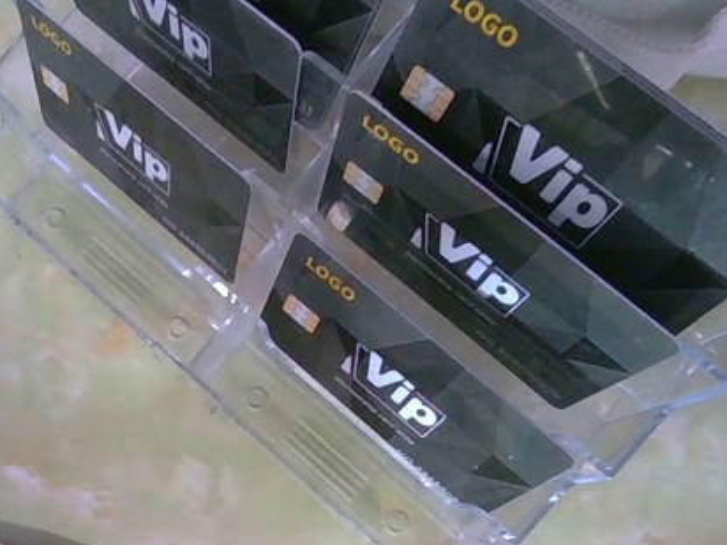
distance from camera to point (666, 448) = 23 centimeters
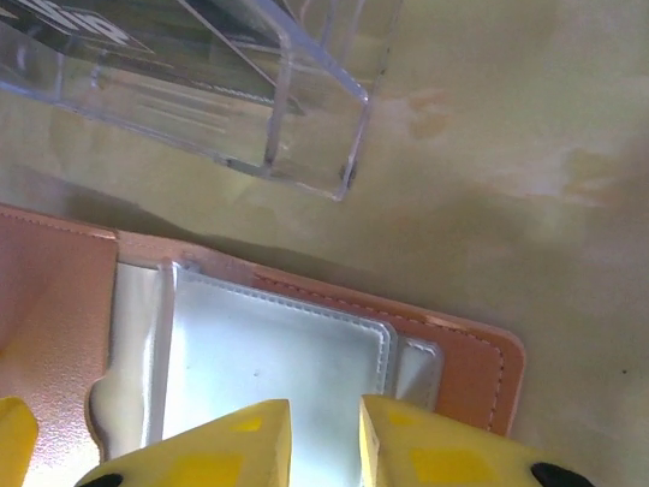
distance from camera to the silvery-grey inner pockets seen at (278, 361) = 10 centimeters
